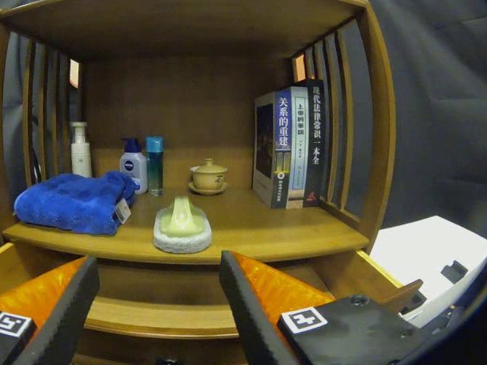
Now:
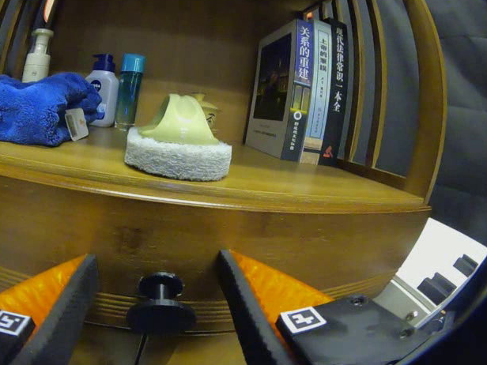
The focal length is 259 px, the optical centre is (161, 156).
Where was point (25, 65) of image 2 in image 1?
[72, 153]
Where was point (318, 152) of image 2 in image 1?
[301, 199]
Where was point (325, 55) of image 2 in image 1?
[302, 120]
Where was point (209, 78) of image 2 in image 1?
[217, 139]
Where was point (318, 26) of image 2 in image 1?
[295, 93]
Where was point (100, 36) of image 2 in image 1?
[123, 111]
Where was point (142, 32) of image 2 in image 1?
[156, 104]
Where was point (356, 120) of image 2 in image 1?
[332, 164]
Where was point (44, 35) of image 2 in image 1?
[80, 127]
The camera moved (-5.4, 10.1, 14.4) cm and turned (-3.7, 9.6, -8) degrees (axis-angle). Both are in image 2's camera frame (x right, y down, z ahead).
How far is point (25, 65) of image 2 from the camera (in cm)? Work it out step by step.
Match in image 1: (72, 153)
Lens distortion: too large to triangulate
Depth by eye ≈ 39.0 cm
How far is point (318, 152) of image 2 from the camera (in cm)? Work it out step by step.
Match in image 1: (301, 199)
Lens distortion: too large to triangulate
Depth by eye ≈ 33.3 cm
